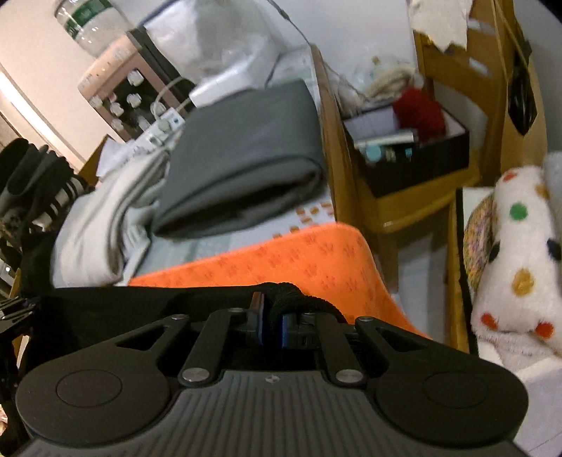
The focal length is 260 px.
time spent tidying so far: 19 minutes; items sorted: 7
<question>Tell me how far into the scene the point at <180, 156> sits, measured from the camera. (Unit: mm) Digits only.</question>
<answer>329</answer>
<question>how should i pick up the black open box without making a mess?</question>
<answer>keep it level and hold it from both sides, since it's open on top and has loose things inside.</answer>
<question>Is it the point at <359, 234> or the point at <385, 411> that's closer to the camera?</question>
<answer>point at <385, 411></answer>
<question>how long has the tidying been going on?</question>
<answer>it's been going on for 19 minutes.</answer>
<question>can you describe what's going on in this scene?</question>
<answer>it's a cluttered room corner seen from behind a black gripper, with an orange padded-looking piece and a dark grey folded item just ahead. piles of cloth sit on the left, and a wooden chair holds an open box of small things. a spotted cushion is over on the right.</answer>
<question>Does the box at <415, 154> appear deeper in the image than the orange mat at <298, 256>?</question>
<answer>yes</answer>
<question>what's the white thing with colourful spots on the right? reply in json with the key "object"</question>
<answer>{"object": "cushion"}</answer>
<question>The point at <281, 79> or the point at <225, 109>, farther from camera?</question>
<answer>point at <281, 79></answer>
